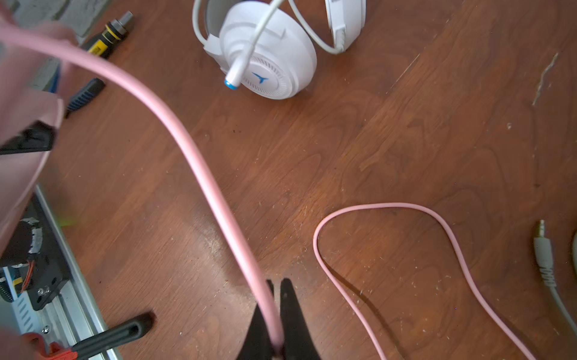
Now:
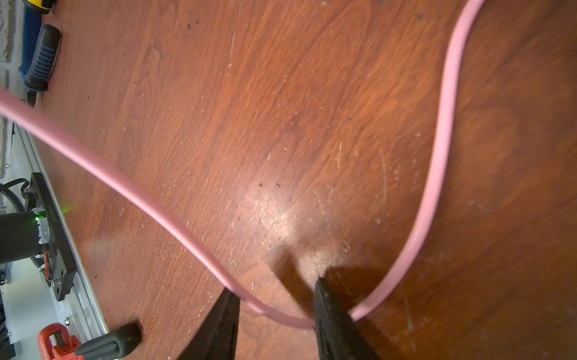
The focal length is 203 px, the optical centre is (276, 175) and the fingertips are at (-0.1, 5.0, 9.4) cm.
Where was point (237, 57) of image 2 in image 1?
[261, 156]
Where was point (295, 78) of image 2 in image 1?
[289, 175]
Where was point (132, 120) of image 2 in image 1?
[176, 168]
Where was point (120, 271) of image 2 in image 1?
[138, 273]
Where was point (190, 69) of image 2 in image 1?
[231, 153]
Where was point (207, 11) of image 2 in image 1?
[247, 129]
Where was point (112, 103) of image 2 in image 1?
[157, 152]
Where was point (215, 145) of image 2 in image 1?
[242, 195]
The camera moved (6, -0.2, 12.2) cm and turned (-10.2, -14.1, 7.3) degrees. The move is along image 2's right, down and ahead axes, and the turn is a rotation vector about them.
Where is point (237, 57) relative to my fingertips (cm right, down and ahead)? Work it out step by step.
Match in image 1: (261, 156)
Lens distortion: small
Corrected for the turn = (261, 156) rotated by (10.2, 14.1, -7.3) degrees = (307, 117)
Disparity in x = 307 - 237 = 70 px
Pixels from centre = 307 - 276 = 31 px
Depth = (focal length · move right - pixels from centre · move ahead) / disparity = (203 · 6 - 31 · 12.2) / 70 = (1218 - 378.2) / 70 = 839.8 / 70 = 12.0 cm
Right of the camera ≈ -2.3 cm
Down from the camera ≈ -6.6 cm
Offset = (right, down, depth) - fingertips = (-2.3, -6.6, 12.0) - (-0.1, 5.0, 9.4) = (-2.2, -11.6, 2.6) cm
Between the fingers? no
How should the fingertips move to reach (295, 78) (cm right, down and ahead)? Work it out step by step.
Match in image 1: (289, 175)
Lens distortion: small, but non-square pixels can throw off triangulation
Depth ≈ 10.0 cm
Right of the camera ≈ 0.9 cm
Down from the camera ≈ -4.5 cm
Offset = (right, down, depth) - fingertips = (0.9, -4.5, 10.0) - (-0.1, 5.0, 9.4) = (1.0, -9.5, 0.6) cm
Between the fingers? no
